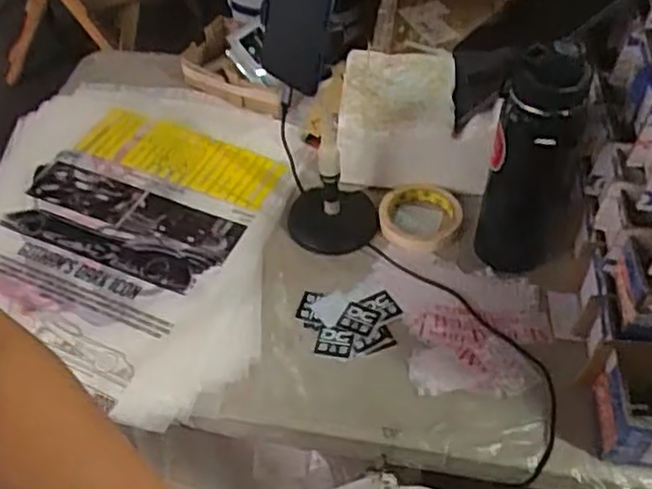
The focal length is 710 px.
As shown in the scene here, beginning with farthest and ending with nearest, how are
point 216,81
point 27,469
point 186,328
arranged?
point 216,81 > point 186,328 > point 27,469

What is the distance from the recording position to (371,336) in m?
0.773

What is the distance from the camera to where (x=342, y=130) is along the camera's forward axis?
87.5 centimetres

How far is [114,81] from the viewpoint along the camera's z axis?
1.084m

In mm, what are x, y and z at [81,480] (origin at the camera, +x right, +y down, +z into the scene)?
(-139, 134, 401)

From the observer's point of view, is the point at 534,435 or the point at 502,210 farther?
the point at 502,210

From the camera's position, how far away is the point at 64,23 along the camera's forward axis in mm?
2345

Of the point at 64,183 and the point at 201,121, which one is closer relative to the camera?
the point at 64,183

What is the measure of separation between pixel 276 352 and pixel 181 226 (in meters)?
0.228

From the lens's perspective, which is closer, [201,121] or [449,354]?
[449,354]

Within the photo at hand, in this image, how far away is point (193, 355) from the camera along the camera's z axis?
741mm

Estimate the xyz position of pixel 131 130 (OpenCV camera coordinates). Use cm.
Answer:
(-28.4, -16.7, 102.1)

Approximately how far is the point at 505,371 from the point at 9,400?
49.9cm

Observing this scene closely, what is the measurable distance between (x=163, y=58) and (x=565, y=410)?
0.787 m

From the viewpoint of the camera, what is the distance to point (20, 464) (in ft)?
1.313

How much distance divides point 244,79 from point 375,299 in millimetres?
405

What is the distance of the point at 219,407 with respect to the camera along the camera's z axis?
0.704m

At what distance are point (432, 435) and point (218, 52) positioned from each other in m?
0.661

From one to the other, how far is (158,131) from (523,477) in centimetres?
65.3

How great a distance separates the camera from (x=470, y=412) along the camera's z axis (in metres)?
0.709

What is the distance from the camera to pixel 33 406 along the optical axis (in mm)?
409

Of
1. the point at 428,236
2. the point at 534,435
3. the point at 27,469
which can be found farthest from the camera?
the point at 428,236

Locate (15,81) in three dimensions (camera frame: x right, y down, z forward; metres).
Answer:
(-1.181, -0.622, 2.638)
